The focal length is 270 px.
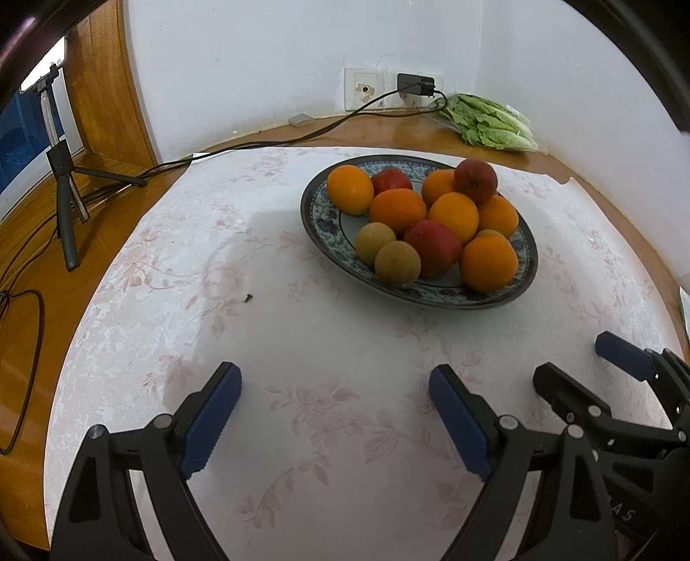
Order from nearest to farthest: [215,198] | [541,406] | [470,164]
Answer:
[541,406], [470,164], [215,198]

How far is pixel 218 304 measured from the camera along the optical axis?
14.3 centimetres

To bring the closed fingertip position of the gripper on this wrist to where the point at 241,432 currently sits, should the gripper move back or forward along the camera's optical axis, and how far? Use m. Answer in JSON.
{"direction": "back", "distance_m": 0.029}

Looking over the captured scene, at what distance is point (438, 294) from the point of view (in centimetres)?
13.8

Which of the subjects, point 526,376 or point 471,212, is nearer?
point 526,376

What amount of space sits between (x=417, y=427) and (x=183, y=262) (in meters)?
0.177

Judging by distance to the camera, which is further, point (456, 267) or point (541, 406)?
point (456, 267)

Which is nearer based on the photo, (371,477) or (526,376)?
(371,477)

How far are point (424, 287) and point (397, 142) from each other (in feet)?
0.882

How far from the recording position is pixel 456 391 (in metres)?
0.085

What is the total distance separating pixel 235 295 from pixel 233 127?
0.335 metres

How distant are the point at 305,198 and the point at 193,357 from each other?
0.404 ft

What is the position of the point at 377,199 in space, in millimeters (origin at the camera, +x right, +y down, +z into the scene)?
(26, -58, 152)

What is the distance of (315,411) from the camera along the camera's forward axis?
10.9cm

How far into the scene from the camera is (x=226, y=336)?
0.430ft

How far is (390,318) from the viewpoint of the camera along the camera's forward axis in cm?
13.9

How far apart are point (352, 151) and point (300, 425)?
0.295 m

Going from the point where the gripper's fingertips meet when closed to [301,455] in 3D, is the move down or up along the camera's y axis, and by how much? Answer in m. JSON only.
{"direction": "down", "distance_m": 0.033}

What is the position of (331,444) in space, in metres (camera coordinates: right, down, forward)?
(-0.001, 0.063, 0.100)

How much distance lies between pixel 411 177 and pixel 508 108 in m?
0.383

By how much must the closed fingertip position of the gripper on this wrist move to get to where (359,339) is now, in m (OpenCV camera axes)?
(0.013, -0.013, 0.001)

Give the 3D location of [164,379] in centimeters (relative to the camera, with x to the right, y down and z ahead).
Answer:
(-9.0, 4.4, 11.4)

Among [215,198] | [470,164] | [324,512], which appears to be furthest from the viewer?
[215,198]

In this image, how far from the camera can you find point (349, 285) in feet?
0.498

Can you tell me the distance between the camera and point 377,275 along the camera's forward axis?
145 mm

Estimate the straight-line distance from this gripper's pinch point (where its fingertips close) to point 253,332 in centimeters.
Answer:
4.5

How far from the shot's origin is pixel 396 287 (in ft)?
0.435
